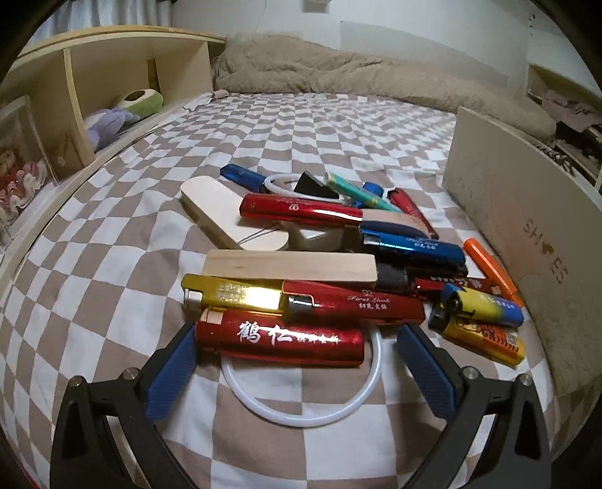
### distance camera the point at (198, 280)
11.3cm

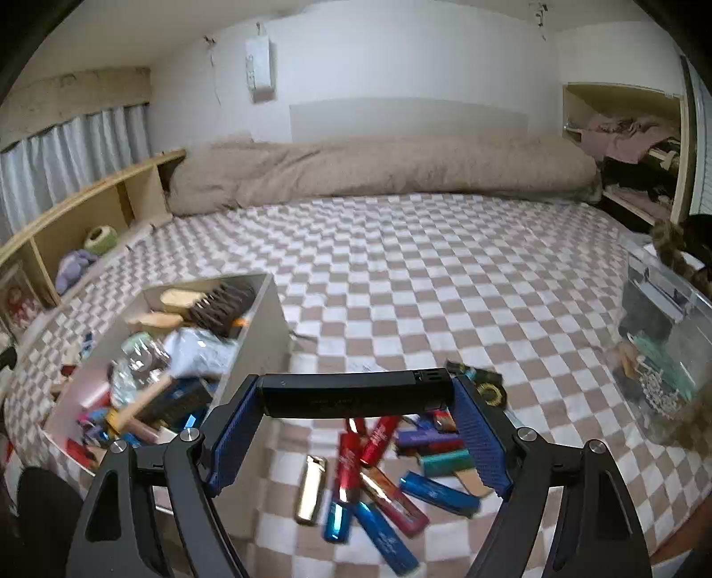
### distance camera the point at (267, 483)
23.2cm

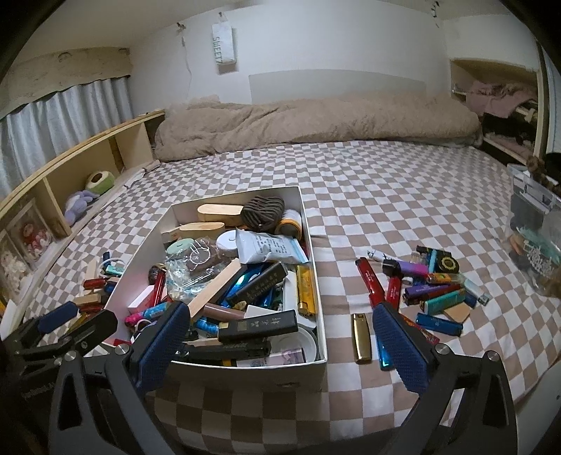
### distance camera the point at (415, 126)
81.8cm

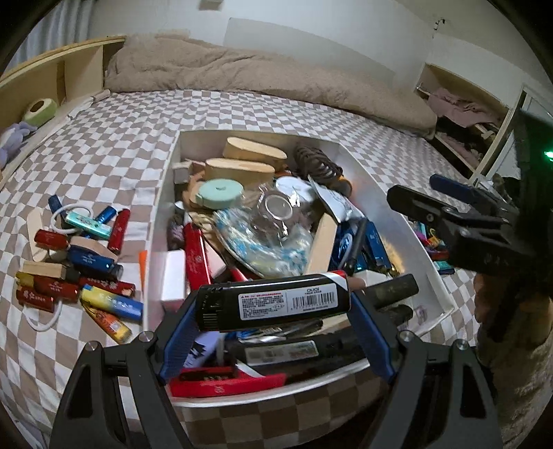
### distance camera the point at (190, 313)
8.9cm

